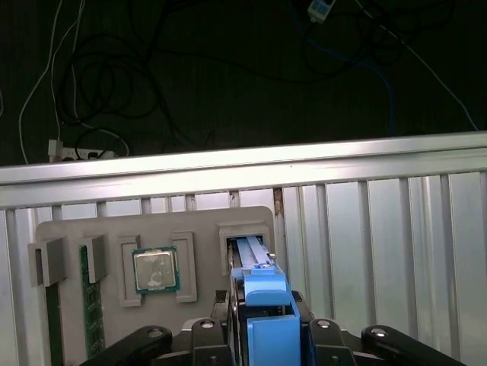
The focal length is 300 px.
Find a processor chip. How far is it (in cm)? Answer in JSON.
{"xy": [154, 263], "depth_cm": 25.1}
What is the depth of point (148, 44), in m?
1.09
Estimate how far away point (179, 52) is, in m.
1.10
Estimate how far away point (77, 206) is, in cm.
26.7
